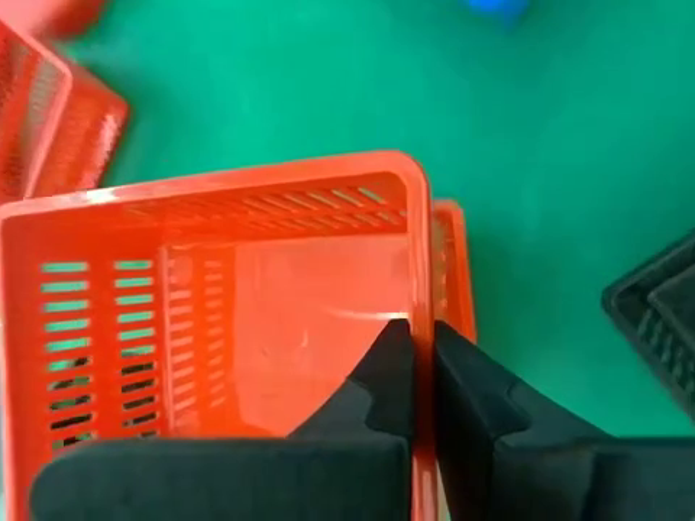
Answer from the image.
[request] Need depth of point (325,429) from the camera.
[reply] Roughly 60 mm.
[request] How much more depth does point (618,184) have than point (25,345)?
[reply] Roughly 50 mm.
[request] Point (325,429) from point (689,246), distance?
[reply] Roughly 162 mm.
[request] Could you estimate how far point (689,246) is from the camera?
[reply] Roughly 159 mm.
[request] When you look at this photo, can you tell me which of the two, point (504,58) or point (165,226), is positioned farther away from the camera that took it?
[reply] Point (504,58).
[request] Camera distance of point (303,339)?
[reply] Roughly 189 mm.
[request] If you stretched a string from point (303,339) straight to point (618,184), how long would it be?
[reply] Roughly 161 mm.
